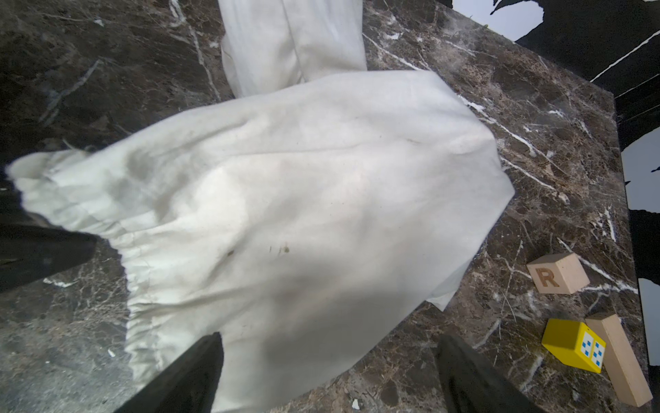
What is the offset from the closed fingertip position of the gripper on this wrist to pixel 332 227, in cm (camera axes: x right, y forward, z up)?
(0.3, 4.6, 4.2)

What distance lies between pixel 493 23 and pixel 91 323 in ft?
1.981

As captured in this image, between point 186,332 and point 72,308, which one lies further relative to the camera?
point 72,308

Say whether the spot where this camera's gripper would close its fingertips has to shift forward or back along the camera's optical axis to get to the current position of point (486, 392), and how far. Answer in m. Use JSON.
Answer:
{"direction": "back", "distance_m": 0.030}

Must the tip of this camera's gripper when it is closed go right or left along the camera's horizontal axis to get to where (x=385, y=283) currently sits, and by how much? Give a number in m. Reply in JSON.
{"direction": "right", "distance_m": 0.034}

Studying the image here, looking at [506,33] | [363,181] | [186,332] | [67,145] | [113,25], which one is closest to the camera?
[186,332]

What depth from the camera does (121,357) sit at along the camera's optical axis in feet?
0.529

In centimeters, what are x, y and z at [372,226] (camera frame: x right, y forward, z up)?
(2.8, 14.4, -0.8)

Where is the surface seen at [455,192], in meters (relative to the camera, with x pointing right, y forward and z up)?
(0.083, 0.148, 0.012)

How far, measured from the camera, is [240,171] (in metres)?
0.122

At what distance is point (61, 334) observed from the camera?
0.158m

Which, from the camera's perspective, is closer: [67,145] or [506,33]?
[67,145]

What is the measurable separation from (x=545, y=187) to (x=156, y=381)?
0.401 meters

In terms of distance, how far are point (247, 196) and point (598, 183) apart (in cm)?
45.5

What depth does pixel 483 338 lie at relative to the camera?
221 mm

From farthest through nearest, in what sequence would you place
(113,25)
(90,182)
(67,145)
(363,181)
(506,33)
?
(506,33), (113,25), (67,145), (363,181), (90,182)

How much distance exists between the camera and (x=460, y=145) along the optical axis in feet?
0.524

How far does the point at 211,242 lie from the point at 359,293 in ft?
0.282

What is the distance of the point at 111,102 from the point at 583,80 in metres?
0.631

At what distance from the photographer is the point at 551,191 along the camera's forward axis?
0.953ft

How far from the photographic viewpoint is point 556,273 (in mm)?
227

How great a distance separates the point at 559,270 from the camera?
0.737 feet

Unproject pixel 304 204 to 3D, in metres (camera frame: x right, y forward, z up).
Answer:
(-0.014, 0.138, 0.004)

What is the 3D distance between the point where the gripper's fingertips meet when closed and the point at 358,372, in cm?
12.2

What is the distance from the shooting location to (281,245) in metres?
0.136

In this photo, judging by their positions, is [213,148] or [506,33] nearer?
[213,148]

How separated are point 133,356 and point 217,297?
0.134ft
